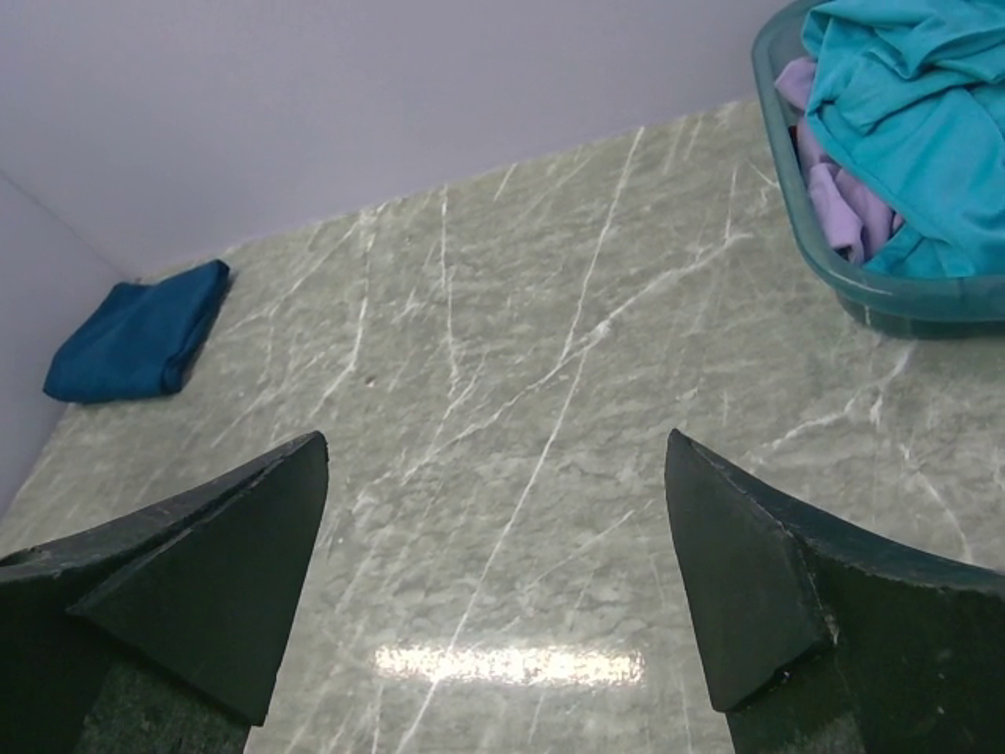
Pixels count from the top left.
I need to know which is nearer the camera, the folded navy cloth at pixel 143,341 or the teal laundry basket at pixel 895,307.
The teal laundry basket.
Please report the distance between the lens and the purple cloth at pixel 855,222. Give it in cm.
About 39.6 cm.
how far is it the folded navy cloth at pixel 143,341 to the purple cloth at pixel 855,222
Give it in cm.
About 77.6 cm.
